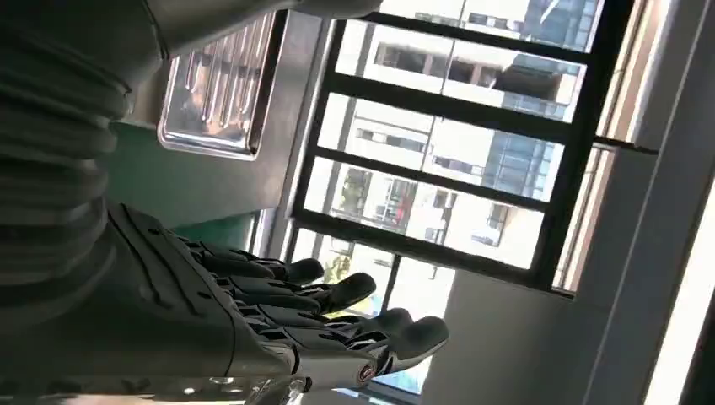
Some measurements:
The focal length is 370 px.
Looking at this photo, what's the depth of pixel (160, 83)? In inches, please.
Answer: 16.0 inches
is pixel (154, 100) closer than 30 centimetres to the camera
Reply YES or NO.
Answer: NO
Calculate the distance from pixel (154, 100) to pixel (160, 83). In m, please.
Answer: 0.020 metres
